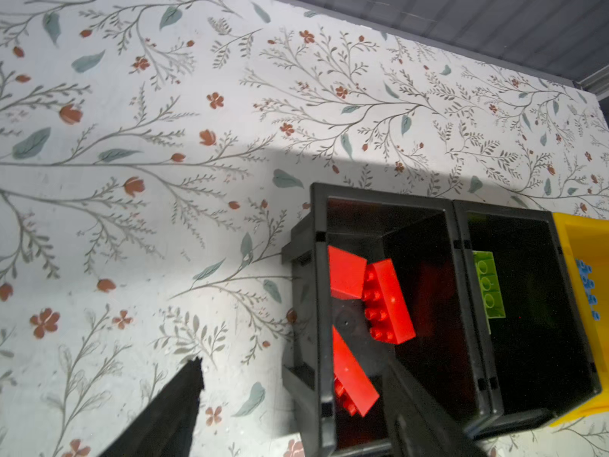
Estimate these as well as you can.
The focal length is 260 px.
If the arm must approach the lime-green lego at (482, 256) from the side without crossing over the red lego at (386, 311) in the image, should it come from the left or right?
right
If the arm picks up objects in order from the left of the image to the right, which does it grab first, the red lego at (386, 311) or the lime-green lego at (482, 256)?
the red lego
